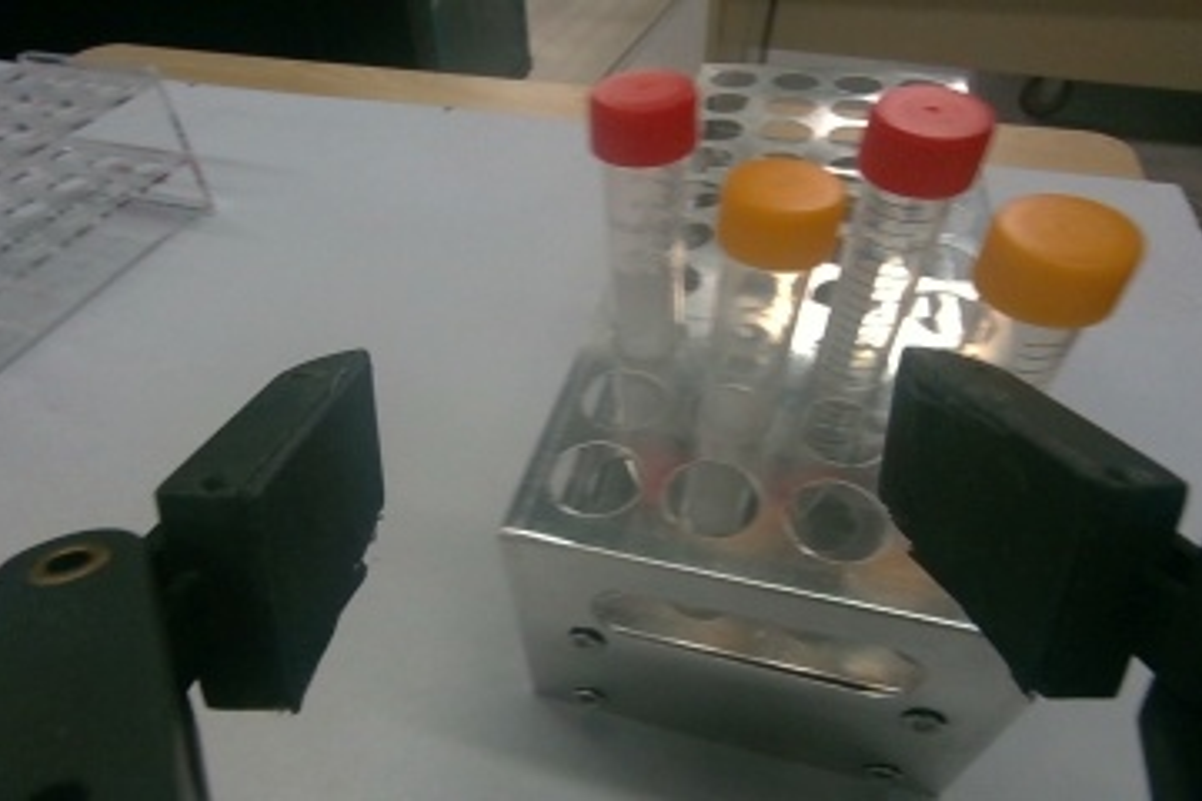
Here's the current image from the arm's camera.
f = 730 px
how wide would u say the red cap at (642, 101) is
0.019 metres
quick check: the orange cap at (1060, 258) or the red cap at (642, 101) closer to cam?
the orange cap
